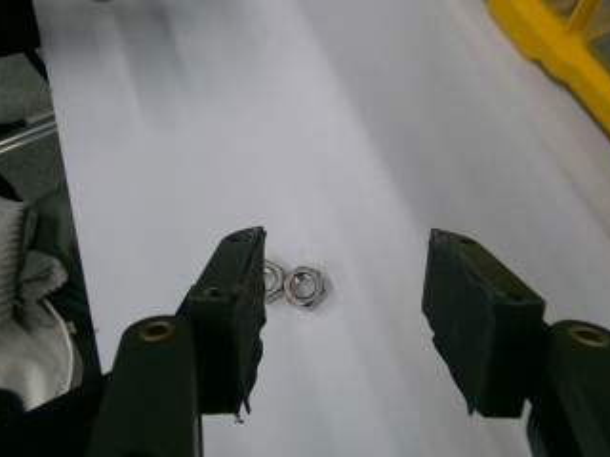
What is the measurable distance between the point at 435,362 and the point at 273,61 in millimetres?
232

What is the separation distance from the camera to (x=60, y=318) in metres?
0.354

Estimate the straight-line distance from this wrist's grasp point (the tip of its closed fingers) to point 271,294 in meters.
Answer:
0.125

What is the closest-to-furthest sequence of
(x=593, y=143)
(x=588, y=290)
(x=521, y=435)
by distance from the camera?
1. (x=521, y=435)
2. (x=588, y=290)
3. (x=593, y=143)

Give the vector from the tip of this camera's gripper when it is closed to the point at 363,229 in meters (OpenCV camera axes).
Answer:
(0.025, -0.006, 0.130)

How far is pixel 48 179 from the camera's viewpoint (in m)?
1.139

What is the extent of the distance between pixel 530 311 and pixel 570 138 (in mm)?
225

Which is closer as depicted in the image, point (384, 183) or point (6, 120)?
point (384, 183)

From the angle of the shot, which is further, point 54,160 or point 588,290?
point 54,160

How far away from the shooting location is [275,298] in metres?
0.233

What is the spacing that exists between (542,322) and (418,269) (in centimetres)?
16.1

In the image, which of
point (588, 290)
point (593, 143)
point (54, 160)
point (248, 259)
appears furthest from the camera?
point (54, 160)

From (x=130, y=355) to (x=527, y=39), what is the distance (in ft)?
0.978

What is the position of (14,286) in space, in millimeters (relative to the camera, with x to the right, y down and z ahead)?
(-232, 46, 327)

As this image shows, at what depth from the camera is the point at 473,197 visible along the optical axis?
9.46 inches

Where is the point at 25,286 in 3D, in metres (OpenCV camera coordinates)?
(-0.231, 0.048, 0.340)

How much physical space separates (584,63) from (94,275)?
12.53 inches

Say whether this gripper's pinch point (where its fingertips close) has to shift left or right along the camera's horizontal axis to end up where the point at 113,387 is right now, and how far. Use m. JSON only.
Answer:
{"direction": "left", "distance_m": 0.035}

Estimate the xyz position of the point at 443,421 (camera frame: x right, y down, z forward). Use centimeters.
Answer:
(6.6, 9.3, 19.8)

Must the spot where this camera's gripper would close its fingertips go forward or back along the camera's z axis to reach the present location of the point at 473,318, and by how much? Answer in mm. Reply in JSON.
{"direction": "back", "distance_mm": 35}

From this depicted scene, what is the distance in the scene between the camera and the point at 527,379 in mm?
72

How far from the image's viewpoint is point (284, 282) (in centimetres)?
23.1

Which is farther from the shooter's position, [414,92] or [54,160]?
[54,160]

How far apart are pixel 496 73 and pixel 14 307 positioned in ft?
1.371

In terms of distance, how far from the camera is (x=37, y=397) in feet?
1.036

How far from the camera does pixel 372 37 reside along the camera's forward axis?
0.300 m

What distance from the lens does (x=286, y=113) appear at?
0.935ft
